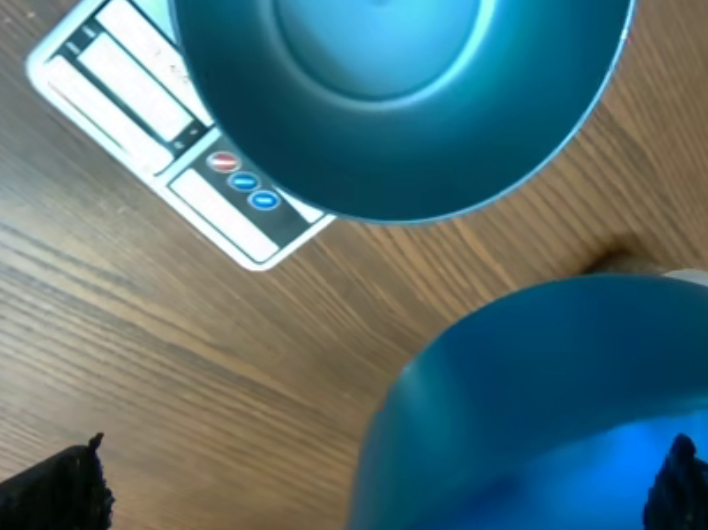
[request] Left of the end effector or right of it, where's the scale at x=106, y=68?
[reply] left
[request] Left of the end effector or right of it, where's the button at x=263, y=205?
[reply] left
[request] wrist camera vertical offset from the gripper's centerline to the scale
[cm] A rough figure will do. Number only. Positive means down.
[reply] -4
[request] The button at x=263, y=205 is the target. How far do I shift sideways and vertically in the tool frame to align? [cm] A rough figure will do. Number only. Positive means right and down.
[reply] (-7, 3)
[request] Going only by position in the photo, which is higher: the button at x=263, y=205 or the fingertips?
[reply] the button at x=263, y=205
